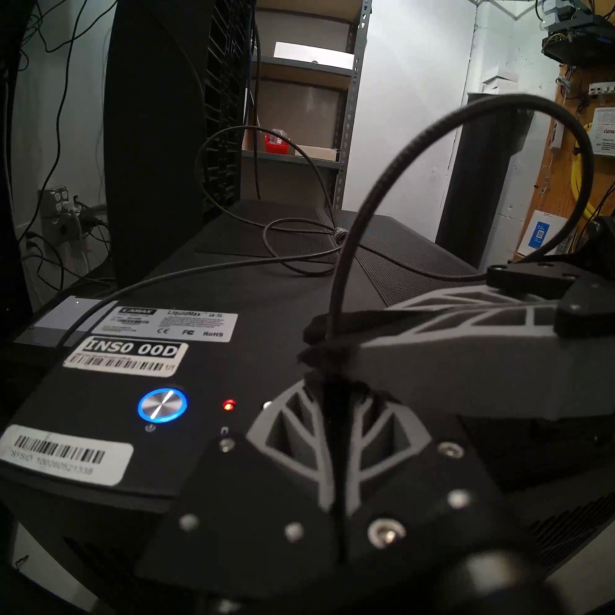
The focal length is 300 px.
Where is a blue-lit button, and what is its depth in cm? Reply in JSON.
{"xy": [162, 404], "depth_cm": 10.5}
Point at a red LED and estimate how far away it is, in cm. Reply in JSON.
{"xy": [228, 404], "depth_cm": 11.2}
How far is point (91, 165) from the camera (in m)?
1.195
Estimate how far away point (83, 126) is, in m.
1.059
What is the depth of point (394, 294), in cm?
23.9
